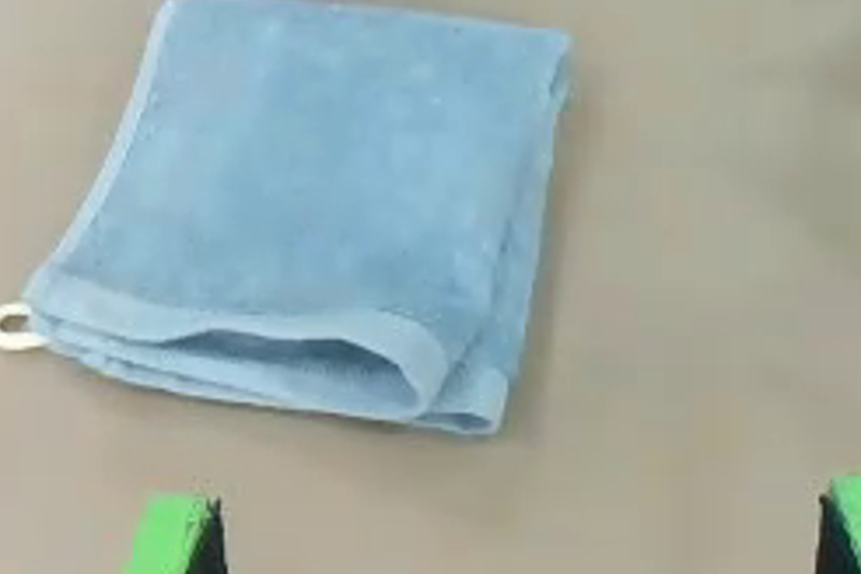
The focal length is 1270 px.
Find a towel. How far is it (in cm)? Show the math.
Position in the image: (302, 236)
Edges: (103, 175), (539, 237)
Apparent size = sqrt((539 - 103)^2 + (237 - 175)^2) = 440 px
Physical size ≈ 18.1 cm
Distance = focal length * physical size / apparent size = 1270 * 18.1 / 440 = 52.2 cm
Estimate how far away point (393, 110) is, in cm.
51.4
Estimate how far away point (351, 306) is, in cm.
47.5
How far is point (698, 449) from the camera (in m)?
0.442
